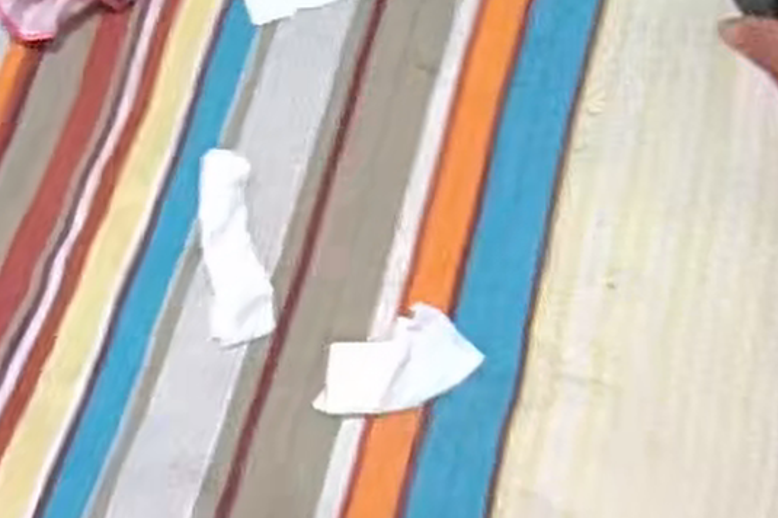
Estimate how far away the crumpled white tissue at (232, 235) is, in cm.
51.2
